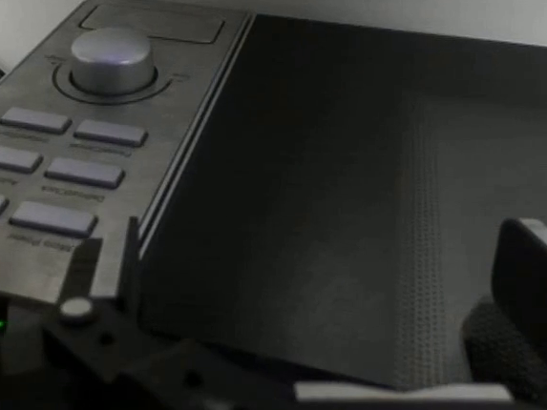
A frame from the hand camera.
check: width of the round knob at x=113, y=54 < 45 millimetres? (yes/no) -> yes
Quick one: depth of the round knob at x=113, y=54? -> About 23.5 centimetres.
